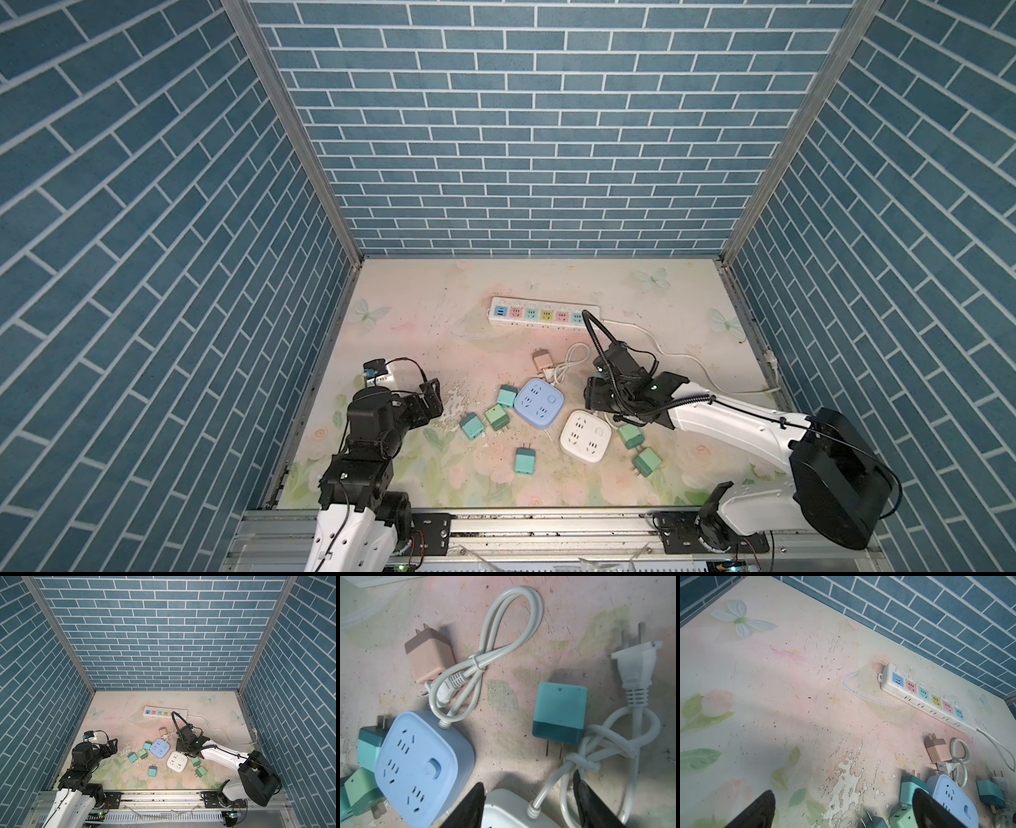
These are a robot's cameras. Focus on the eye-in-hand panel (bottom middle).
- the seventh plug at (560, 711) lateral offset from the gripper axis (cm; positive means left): -2.6
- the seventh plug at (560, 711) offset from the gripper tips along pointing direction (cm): 4.0
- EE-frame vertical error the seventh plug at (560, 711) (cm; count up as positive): 3.3
